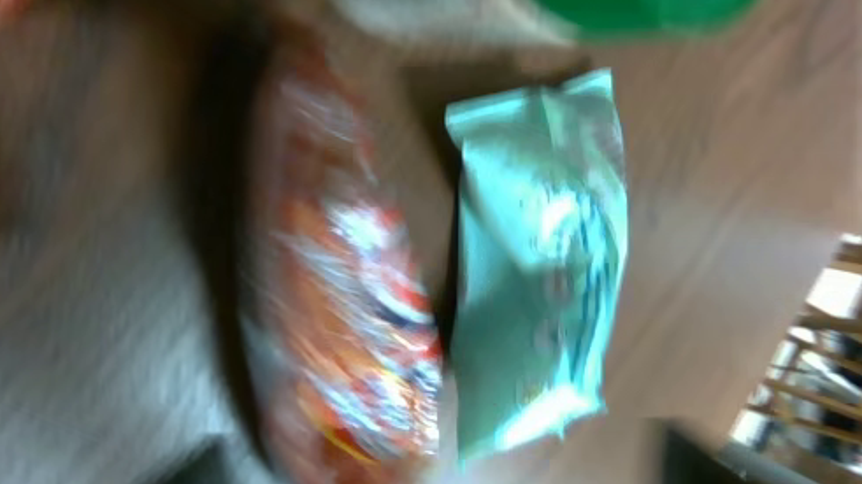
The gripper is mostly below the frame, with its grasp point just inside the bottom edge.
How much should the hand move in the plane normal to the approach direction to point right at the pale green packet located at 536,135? right: 3.0 centimetres and up: 3.7 centimetres
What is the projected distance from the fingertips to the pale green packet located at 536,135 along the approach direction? around 9.6 centimetres
